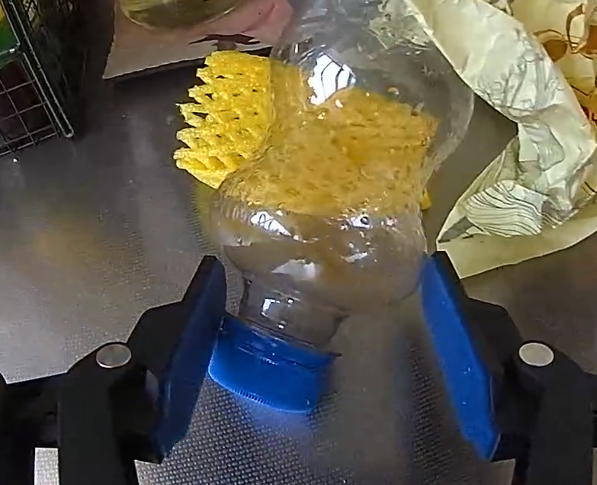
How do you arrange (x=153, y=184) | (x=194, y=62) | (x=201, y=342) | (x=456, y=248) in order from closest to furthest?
(x=201, y=342) → (x=456, y=248) → (x=153, y=184) → (x=194, y=62)

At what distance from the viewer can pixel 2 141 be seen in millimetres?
185

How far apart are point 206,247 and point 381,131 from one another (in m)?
0.075

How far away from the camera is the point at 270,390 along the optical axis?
0.118 m

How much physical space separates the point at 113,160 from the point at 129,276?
0.057 meters

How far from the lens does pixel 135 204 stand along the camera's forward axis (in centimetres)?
17.2

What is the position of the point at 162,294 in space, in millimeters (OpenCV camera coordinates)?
(-45, 19, 152)

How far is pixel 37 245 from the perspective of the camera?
164 mm

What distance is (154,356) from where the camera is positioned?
0.083 metres

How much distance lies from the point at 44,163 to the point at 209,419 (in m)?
0.133

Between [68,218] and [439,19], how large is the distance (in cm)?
15.1

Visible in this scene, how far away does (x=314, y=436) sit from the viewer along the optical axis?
0.126 m

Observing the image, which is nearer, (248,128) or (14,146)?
(248,128)

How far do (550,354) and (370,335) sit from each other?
0.070 meters

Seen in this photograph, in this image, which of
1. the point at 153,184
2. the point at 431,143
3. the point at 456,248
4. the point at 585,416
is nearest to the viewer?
the point at 585,416

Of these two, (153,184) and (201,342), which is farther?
(153,184)

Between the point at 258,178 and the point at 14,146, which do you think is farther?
the point at 14,146

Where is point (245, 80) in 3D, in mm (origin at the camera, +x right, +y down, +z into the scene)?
(-19, -55, 155)

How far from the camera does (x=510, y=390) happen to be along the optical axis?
0.073 meters

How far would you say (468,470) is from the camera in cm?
11.6

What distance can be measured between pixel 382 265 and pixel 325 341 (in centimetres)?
2.5

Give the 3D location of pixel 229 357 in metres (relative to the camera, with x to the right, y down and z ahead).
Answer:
(-0.018, 0.030, 0.117)

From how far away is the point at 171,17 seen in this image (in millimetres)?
223
